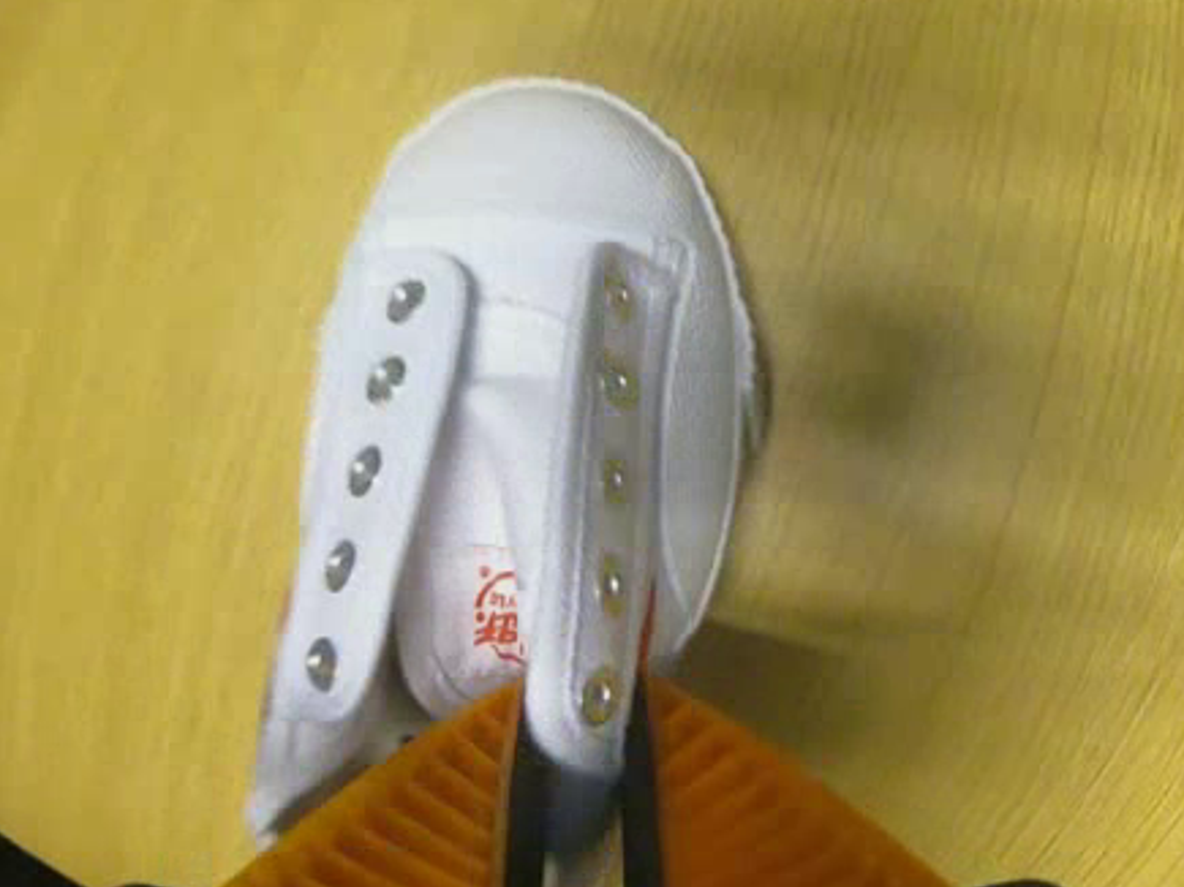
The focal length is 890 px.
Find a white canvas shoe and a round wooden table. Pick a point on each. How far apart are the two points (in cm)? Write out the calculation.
White canvas shoe: at (521, 374), depth ≈ 15.0 cm
Round wooden table: at (1160, 472), depth ≈ 17.3 cm
Gap across the image ≈ 14.6 cm
Depth gap = 17.3 - 15.0 = 2.3 cm
Straight-line distance = √(gap across the image² + depth gap²) = √(14.6² + 2.3²) = 14.8 cm
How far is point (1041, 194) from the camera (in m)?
0.186
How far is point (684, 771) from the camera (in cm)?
11.0
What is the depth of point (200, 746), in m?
0.212
